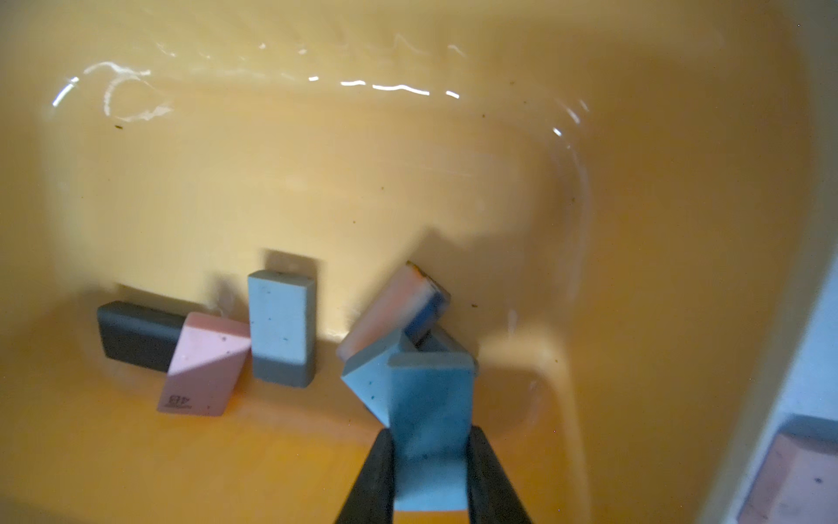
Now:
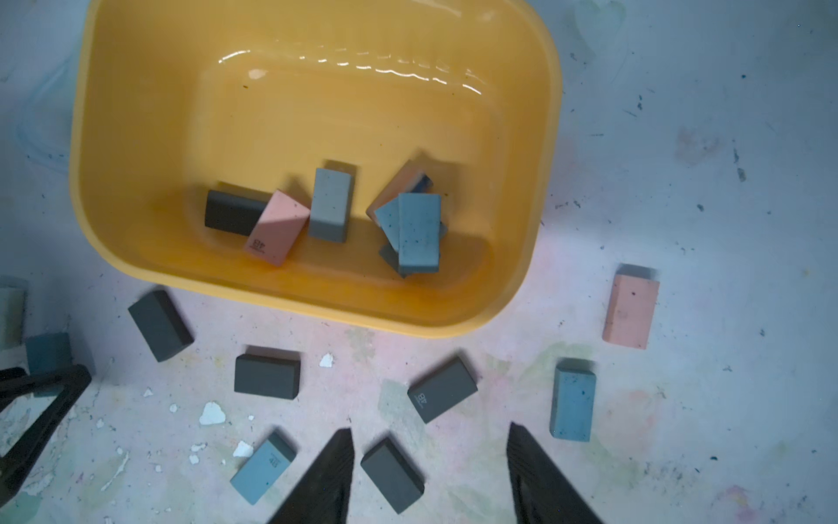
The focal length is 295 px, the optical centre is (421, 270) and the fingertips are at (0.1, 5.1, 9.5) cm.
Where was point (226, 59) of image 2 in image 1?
[79, 80]
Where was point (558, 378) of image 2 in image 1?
out of view
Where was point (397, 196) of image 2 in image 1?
[384, 355]
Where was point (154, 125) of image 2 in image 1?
out of view
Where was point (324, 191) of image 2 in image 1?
[267, 314]
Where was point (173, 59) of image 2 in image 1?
out of view
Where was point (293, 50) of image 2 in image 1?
[180, 58]
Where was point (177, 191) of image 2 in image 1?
[59, 305]
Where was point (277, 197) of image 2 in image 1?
[190, 333]
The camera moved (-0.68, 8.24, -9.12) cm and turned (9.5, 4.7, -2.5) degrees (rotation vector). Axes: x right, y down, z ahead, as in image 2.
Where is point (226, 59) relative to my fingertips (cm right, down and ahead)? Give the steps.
Match in image 1: (79, 80)
Lens distortion: small
Corrected for the turn = (79, 80) rotated by (-9.5, -4.7, 2.5) degrees = (62, 114)
Parallax in x = 62 - 226 = -164 px
Pixels from centre = 62 - 421 = -359 px
Depth = (focal length × move right - pixels from centre × move ahead) / parallax = (295 × (-0.68) - (-359) × (-9.12)) / (-164) = (-200.6 - 3274.08) / (-164) = -3474.68 / (-164) = 21.2 cm
Right of the camera ≈ -14.1 cm
Down from the camera ≈ -14.2 cm
Offset = (right, down, depth) - fingertips = (-14.1, -14.2, 21.2) - (0.1, 5.1, 9.5) = (-14.2, -19.3, 11.7) cm
Between the fingers? no
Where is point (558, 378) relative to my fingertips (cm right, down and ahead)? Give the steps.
Match in image 1: out of view, so can't triangulate
Estimated depth ≈ 20.4 cm
Right of the camera ≈ 9.5 cm
Down from the camera ≈ 7.0 cm
Offset = (right, down, depth) - fingertips = (9.5, 7.0, 20.4) - (0.1, 5.1, 9.5) = (9.4, 1.9, 10.9) cm
Between the fingers? no
